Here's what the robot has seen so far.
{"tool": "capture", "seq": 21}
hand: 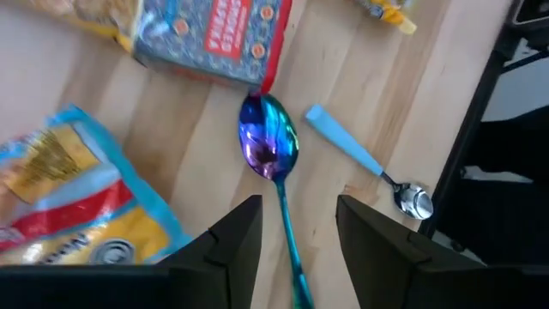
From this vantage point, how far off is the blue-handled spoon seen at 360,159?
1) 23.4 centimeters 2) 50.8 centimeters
1
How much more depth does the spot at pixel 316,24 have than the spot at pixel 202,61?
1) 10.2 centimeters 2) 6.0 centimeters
2
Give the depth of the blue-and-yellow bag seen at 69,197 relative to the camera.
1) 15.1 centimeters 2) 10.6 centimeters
1
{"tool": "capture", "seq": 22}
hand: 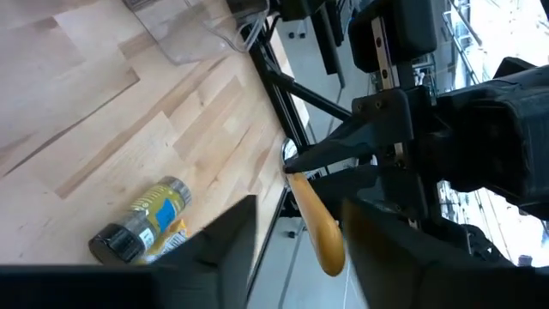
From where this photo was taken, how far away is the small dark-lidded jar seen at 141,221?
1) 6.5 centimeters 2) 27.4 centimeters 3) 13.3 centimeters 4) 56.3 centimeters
2
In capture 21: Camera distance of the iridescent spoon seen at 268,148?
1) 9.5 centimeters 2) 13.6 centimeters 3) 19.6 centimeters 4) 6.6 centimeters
3
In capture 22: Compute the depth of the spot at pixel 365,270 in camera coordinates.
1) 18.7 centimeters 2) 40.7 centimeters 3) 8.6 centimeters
3
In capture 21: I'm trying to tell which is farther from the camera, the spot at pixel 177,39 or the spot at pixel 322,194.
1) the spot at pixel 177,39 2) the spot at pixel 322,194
2
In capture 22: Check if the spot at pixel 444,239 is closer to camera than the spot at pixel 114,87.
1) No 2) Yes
2
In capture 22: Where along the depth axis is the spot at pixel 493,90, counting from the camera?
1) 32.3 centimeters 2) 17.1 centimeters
2
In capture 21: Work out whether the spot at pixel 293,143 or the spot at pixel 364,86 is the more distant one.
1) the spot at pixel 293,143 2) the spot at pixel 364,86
2
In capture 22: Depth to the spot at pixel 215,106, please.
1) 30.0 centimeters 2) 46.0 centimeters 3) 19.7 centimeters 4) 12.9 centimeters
2
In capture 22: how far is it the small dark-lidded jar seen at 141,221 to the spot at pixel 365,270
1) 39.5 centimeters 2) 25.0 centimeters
2
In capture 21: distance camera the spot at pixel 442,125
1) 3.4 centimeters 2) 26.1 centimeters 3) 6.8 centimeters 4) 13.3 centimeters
2
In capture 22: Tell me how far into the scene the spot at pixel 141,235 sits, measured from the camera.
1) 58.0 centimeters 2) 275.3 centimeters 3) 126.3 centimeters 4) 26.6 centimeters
4
